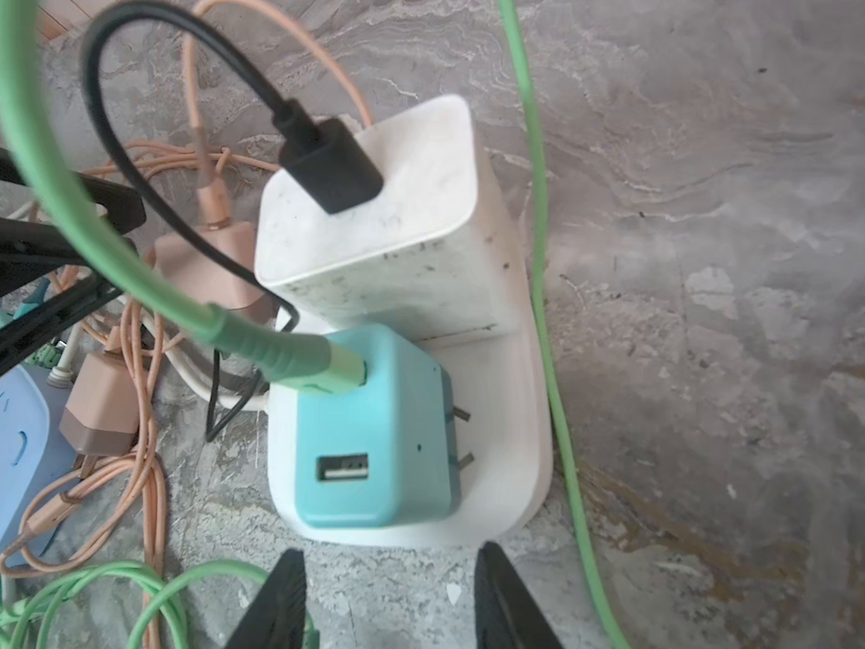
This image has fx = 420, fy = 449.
From the camera's perspective, is 'to the right of the teal plug at 367,444' a wrong description of where the white socket at 497,417 is?
no

Between the white socket at 497,417 and the teal plug at 367,444, which would min() with key set to pixel x return, the teal plug at 367,444 or the white socket at 497,417?
the teal plug

